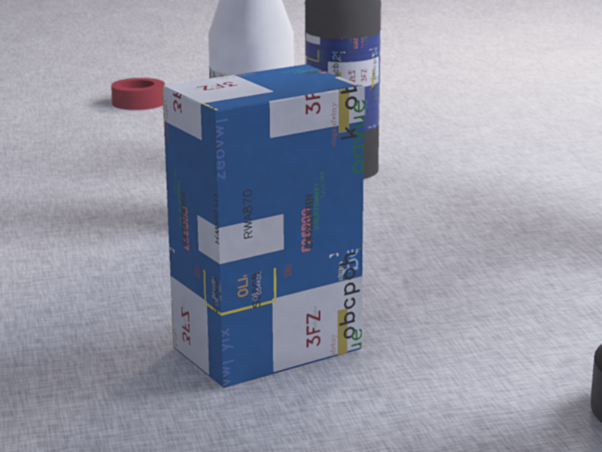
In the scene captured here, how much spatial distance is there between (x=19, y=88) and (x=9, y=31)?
0.277m

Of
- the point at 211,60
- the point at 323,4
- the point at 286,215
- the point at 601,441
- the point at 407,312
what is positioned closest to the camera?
the point at 601,441

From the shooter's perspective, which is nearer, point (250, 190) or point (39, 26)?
point (250, 190)

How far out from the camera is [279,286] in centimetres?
73.8

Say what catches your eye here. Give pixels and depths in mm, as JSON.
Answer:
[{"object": "box", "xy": [265, 219], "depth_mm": 719}]

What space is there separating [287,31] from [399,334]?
0.247 m

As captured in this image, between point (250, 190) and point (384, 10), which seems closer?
point (250, 190)

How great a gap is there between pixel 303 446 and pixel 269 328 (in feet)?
0.281

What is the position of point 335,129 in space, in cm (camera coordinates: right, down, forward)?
(1.9, -5.2, 72.7)

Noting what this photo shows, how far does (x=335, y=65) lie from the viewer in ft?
3.408

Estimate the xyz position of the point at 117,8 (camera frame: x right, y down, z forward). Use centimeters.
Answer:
(-23.5, -27.9, 172.7)

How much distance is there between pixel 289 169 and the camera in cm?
71.8

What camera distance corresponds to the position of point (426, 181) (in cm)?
106.9

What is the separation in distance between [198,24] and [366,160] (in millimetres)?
619

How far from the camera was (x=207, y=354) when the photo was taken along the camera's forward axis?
747 mm

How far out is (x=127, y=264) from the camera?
90.8cm

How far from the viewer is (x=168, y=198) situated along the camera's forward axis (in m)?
0.751

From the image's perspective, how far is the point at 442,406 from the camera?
2.356 ft
